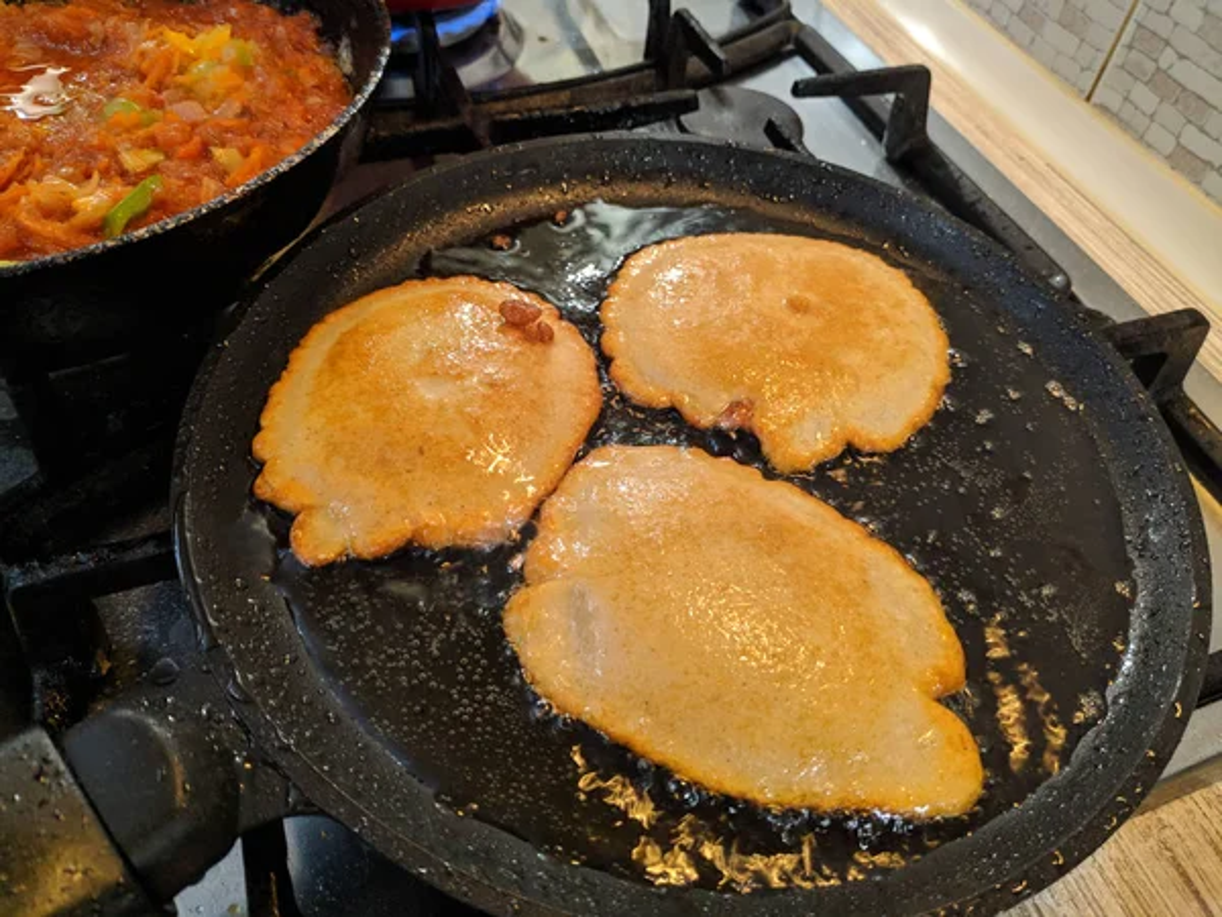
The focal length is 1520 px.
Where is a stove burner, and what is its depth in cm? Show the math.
Location: (744, 119)
Edges: (681, 115), (801, 127)
Apparent size = sqrt((801 - 681)^2 + (127 - 115)^2) = 121 px
True size: about 4.6 cm
Depth = focal length * true size / apparent size = 1520 * 4.6 / 121 = 57.8 cm
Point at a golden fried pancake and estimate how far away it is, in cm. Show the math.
Location: (742, 638)
Edges: (542, 528), (982, 773)
Apparent size = sqrt((982 - 542)^2 + (773 - 528)^2) = 504 px
True size: about 12.6 cm
Depth = focal length * true size / apparent size = 1520 * 12.6 / 504 = 38.0 cm
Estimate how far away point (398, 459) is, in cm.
40.7
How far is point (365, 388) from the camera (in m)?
0.421
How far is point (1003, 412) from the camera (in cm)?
44.0
